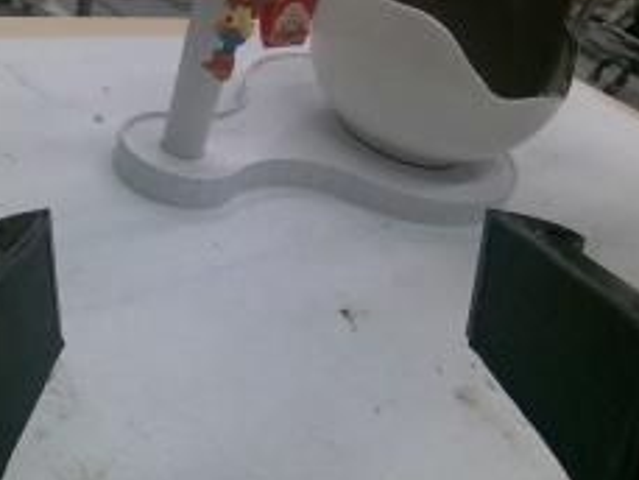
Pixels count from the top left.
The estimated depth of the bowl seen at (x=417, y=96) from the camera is 29cm.
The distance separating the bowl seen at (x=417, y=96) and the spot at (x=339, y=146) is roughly 5cm.
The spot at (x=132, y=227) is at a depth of 23cm.
